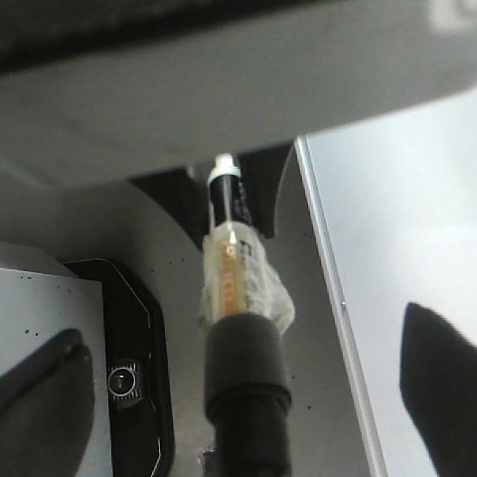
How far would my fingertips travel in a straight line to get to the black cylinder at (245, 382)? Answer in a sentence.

The black cylinder at (245, 382) lies roughly 1.4 centimeters from the fingertips.

